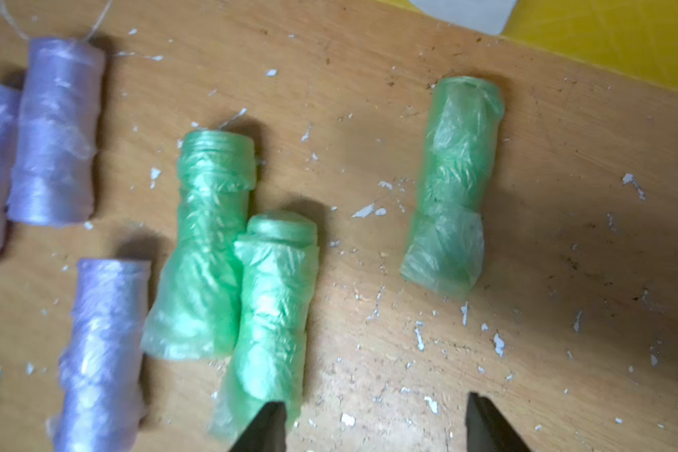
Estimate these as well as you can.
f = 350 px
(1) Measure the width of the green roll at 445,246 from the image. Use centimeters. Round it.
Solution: Around 3 centimeters across.
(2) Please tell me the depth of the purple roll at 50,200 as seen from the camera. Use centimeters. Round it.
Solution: Estimated at 20 centimeters.
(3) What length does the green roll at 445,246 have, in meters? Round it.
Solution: Probably 0.10 meters.
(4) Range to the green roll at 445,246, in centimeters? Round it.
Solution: Looks like 17 centimeters.
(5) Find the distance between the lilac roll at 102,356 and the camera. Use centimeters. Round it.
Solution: It's about 19 centimeters away.
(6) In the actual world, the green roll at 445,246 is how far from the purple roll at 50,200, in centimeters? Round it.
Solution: They're about 22 centimeters apart.
